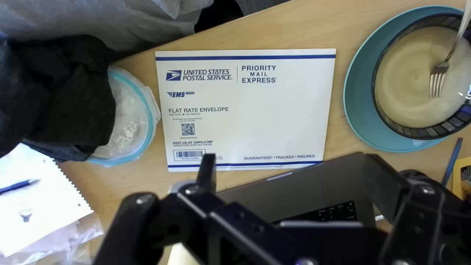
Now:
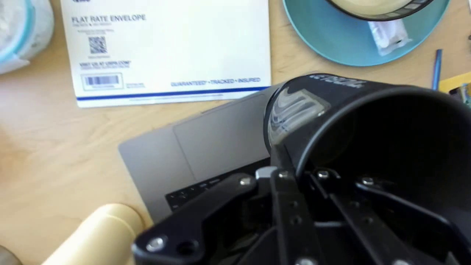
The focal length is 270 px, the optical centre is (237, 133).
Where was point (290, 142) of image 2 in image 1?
moved
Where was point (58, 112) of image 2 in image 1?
[152, 174]
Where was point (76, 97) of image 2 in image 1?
[168, 165]
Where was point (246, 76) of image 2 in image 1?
[304, 154]
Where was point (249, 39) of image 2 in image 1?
[310, 127]
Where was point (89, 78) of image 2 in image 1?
[179, 152]
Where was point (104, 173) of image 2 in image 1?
hidden
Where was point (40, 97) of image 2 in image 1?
[139, 164]
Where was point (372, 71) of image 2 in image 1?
[404, 152]
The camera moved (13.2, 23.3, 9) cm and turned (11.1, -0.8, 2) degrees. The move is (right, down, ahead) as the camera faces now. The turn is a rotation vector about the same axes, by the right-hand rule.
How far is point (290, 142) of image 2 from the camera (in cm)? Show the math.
In image 1: it moved, so can't triangulate
Depth ≈ 15.9 cm
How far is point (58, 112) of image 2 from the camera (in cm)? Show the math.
In image 1: (152, 174)
Lens distortion: small
Corrected for the turn = (152, 174) rotated by (-11.1, 0.8, -2) degrees = (154, 233)
Shift in y = 233 - 112 = 121 px
Pixels from centre = 233 - 133 = 100 px
Depth = (focal length * move down - pixels from centre * move ahead) / shift = (270 * 23.3 - 100 * 9) / 121 = (6291 - 900) / 121 = 5391 / 121 = 44.6 cm
